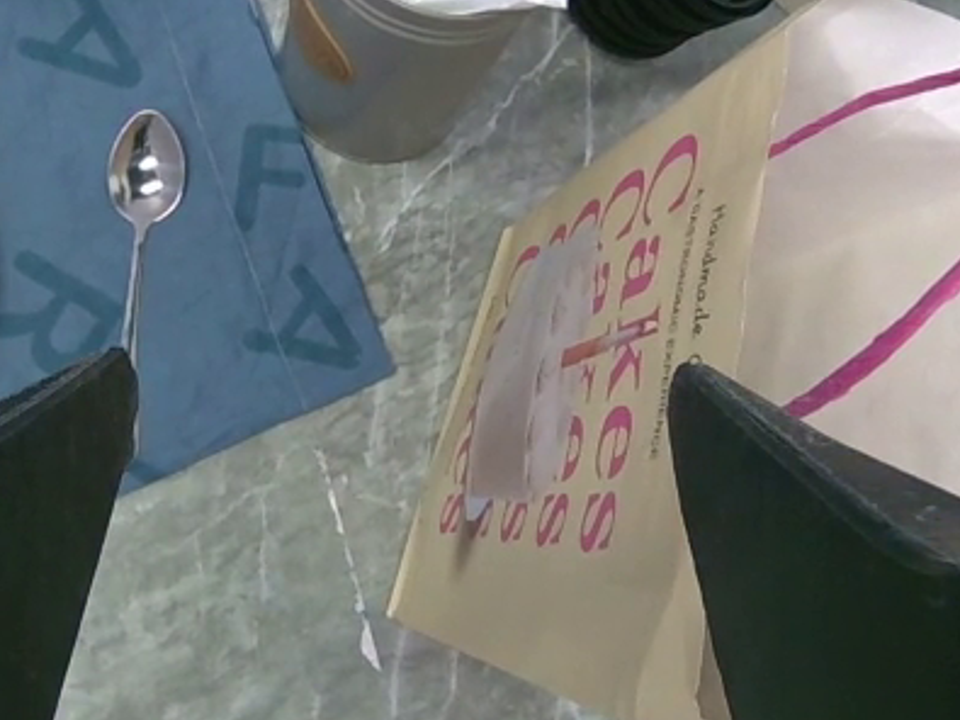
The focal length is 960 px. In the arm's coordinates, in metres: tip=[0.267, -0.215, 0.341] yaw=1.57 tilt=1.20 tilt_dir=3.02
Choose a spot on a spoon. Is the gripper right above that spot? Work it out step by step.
Spoon: at (144, 176)
Where the gripper would land: (228, 498)
Offset right in the image ≈ -0.053 m
Offset up in the image ≈ 0.150 m
Image right, in the arm's axes = (cos(yaw), sin(yaw)) = (cos(1.57), sin(1.57)) = (0.001, 1.000)
Image up, in the arm's axes = (-sin(yaw), cos(yaw)) = (-1.000, 0.001)
Move = offset right × image right + offset up × image up = -0.053 × (0.001, 1.000) + 0.150 × (-1.000, 0.001) = (-0.150, -0.053) m
New position = tip + move = (0.267, -0.215) + (-0.150, -0.053) = (0.117, -0.268) m
Length of the move = √((-0.150)² + (-0.053)²) = 0.159 m
Lined up (within 0.02 m)? 0.159 ≥ 0.02, so no
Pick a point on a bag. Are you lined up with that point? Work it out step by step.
Bag: at (846, 176)
Where the gripper would land: (228, 498)
Offset right in the image ≈ 0.201 m
Offset up in the image ≈ 0.111 m
Image right, in the arm's axes = (cos(yaw), sin(yaw)) = (cos(1.57), sin(1.57)) = (0.001, 1.000)
Image up, in the arm's axes = (-sin(yaw), cos(yaw)) = (-1.000, 0.001)
Move = offset right × image right + offset up × image up = 0.201 × (0.001, 1.000) + 0.111 × (-1.000, 0.001) = (-0.111, 0.201) m
New position = tip + move = (0.267, -0.215) + (-0.111, 0.201) = (0.156, -0.014) m
Length of the move = √((-0.111)² + 0.201²) = 0.230 m
Lined up (within 0.02 m)? 0.230 ≥ 0.02, so no
